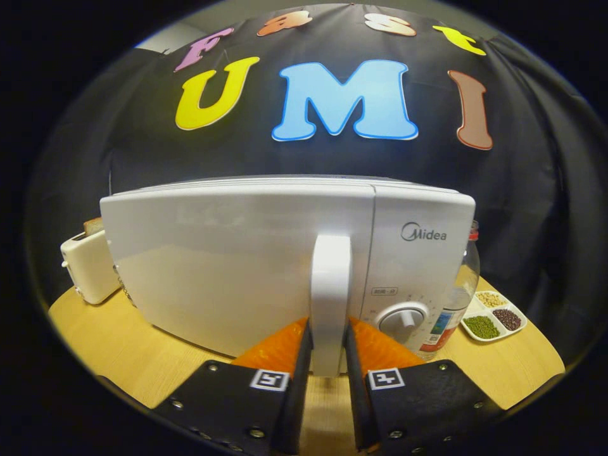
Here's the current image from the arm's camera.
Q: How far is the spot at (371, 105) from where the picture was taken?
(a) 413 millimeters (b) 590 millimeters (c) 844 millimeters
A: a
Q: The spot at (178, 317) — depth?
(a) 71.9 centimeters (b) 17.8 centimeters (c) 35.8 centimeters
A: b
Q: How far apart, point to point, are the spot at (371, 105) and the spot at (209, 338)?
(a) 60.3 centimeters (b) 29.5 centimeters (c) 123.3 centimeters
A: a
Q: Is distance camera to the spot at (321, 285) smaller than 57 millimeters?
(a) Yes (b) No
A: b
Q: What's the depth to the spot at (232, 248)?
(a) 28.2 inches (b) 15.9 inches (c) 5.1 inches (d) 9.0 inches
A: c
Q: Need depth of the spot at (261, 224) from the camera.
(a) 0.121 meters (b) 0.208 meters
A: a
